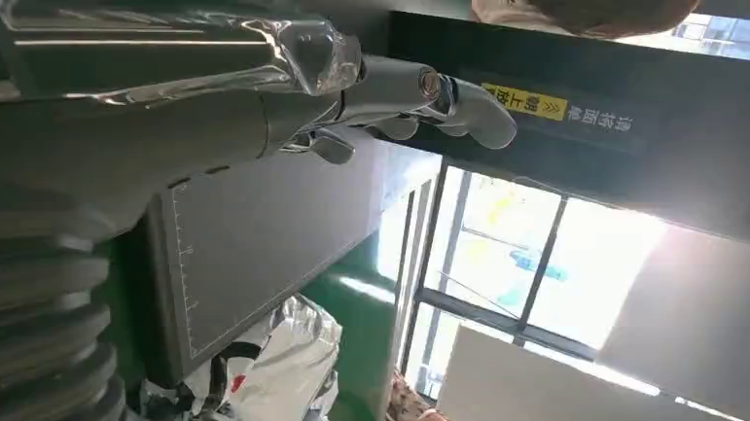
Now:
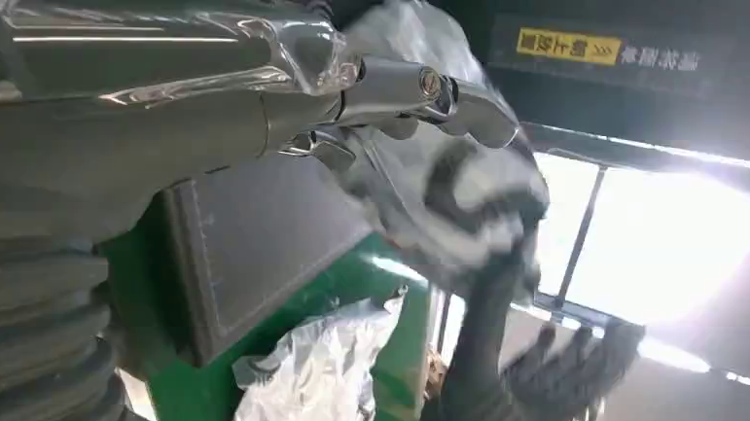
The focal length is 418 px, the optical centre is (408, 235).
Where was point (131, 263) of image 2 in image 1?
[111, 288]
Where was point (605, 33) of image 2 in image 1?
[553, 93]
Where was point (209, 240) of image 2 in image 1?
[187, 269]
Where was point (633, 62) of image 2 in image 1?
[578, 120]
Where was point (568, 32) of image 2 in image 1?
[522, 89]
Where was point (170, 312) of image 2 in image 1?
[144, 334]
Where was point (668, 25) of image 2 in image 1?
[608, 91]
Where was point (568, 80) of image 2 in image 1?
[523, 130]
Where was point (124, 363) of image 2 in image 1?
hidden
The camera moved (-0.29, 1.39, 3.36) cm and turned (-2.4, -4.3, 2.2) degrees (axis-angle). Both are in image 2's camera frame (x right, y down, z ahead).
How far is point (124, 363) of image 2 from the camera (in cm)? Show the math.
Match in image 1: hidden, so can't triangulate
Estimated depth: about 29.6 cm
